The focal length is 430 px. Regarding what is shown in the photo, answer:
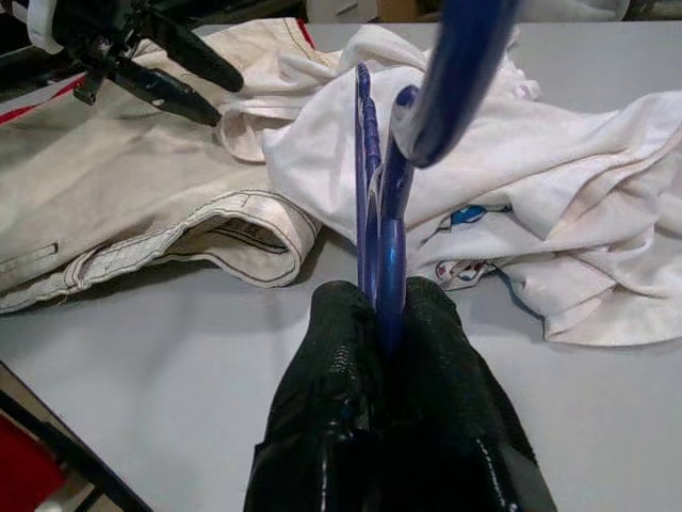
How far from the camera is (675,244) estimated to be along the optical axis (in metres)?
0.222

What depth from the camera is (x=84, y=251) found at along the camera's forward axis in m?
0.286

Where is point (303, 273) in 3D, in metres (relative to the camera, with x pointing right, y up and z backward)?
(-0.025, -0.013, -0.276)

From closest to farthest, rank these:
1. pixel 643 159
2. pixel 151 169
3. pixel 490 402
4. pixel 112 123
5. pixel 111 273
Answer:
pixel 490 402 < pixel 643 159 < pixel 111 273 < pixel 151 169 < pixel 112 123

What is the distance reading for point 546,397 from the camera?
190 mm

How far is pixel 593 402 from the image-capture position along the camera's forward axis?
0.186 meters

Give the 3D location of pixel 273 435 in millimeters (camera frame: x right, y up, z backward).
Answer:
(-10, -27, -63)

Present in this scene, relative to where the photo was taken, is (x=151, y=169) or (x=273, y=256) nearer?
(x=273, y=256)

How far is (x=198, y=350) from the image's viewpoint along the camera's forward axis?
0.242 metres

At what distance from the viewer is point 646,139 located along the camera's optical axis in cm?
22.9

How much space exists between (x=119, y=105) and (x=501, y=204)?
0.335m

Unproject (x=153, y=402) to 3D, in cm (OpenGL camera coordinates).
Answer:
(-9.7, -7.7, -22.1)

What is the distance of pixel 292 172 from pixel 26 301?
197mm

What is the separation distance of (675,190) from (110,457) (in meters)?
0.319

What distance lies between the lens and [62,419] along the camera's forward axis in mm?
224

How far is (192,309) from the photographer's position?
26.7cm

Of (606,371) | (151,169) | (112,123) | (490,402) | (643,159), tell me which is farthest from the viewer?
(112,123)

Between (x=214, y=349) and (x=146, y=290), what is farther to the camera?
(x=146, y=290)

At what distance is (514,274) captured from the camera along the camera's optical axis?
23.0 cm

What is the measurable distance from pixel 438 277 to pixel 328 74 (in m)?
0.179

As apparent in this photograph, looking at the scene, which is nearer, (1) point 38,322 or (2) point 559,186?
(2) point 559,186

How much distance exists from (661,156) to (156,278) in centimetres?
31.2
